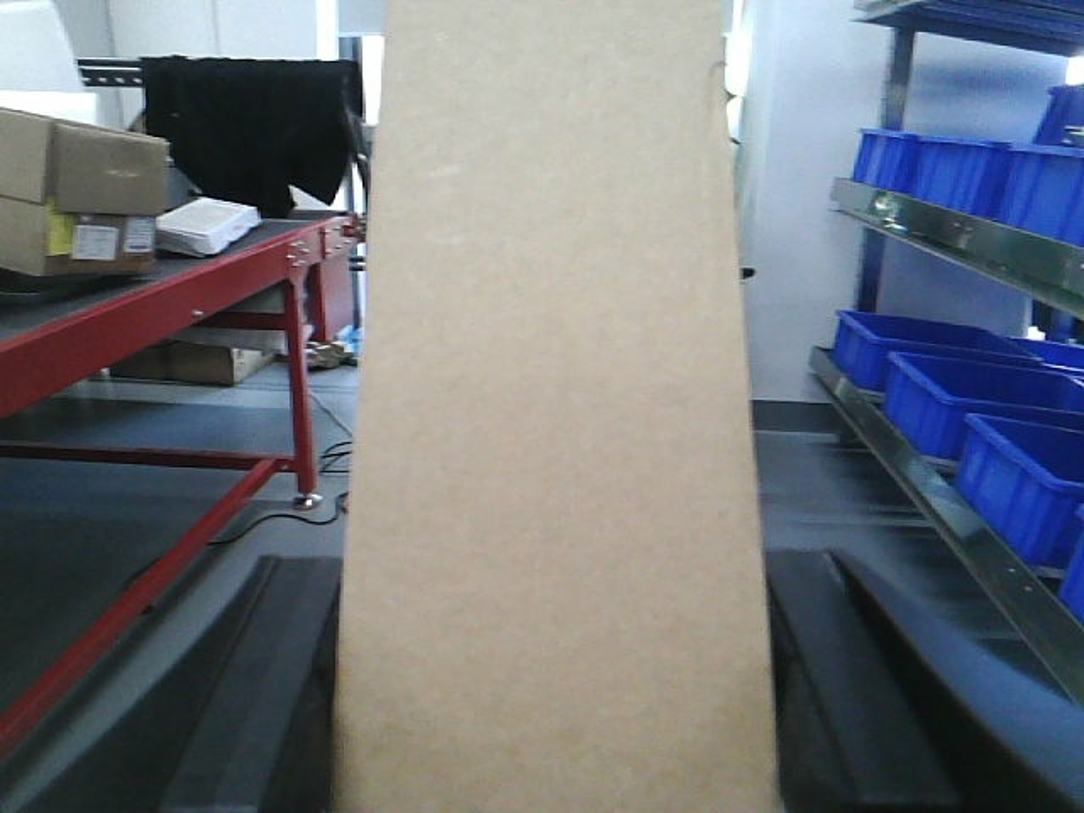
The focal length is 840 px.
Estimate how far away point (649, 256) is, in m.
0.094
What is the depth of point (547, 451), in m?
0.090
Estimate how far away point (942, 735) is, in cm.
7.4
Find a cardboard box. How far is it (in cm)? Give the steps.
Location: (553, 424)
Endpoints: (359, 406), (749, 406)
Apparent span = 749 − 359 = 390 px
Actual span ≈ 4.2 cm
Distance from the camera = focal length × actual span ÷ apparent span = 840 × 4.2 ÷ 390 = 9.0 cm
